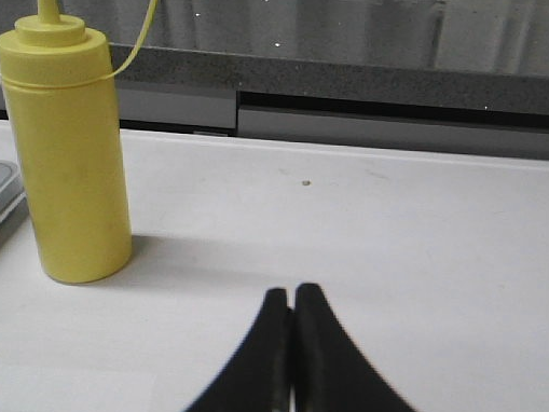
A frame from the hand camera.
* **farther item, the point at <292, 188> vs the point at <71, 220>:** point at <292, 188>
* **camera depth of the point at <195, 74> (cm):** 55.4
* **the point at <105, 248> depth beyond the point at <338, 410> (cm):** 29.4
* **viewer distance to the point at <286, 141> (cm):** 59.8
